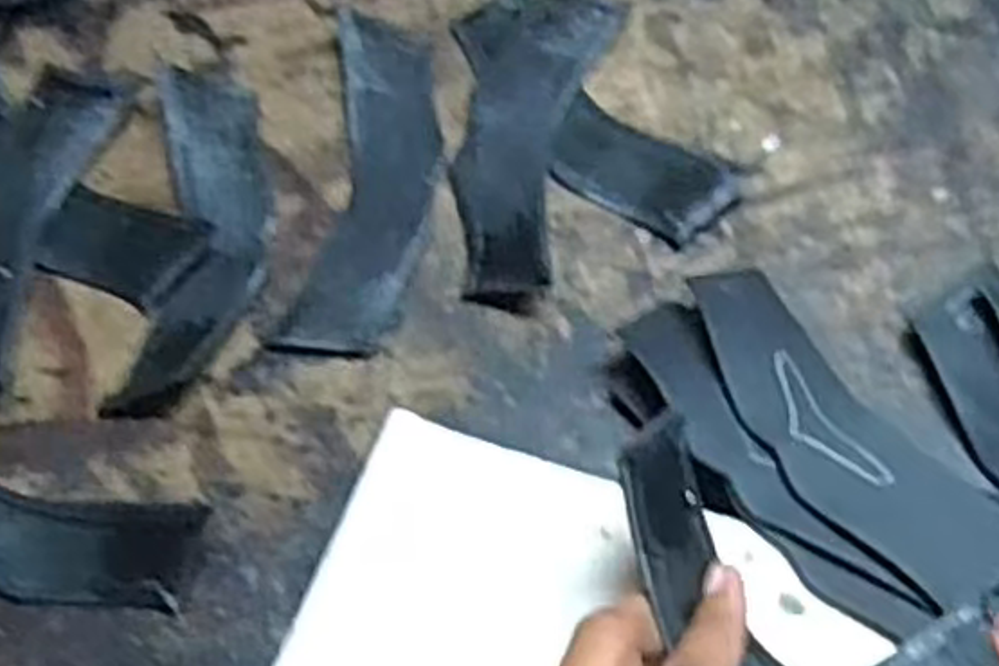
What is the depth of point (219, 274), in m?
0.433
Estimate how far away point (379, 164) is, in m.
0.441
